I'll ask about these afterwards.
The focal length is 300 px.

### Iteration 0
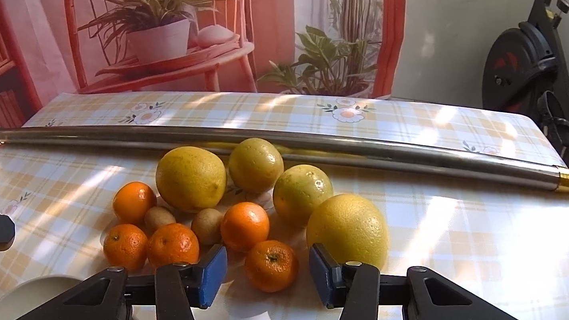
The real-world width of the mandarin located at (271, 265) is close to 3.6 cm.

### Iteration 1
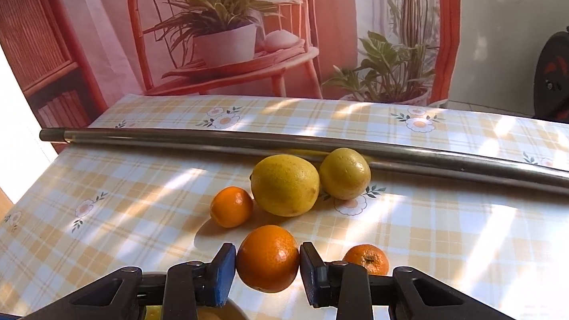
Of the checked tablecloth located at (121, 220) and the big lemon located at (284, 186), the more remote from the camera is the checked tablecloth.
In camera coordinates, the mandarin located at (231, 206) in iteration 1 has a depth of 26.3 cm.

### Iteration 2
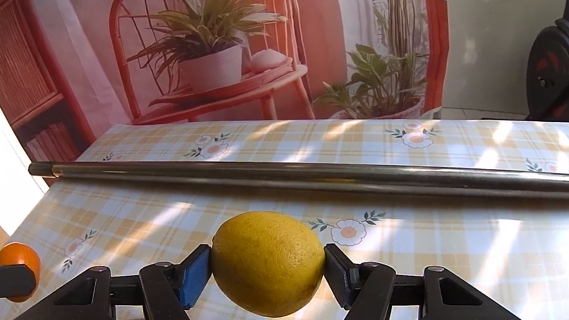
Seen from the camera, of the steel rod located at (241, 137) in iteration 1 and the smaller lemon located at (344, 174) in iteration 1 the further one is the steel rod.
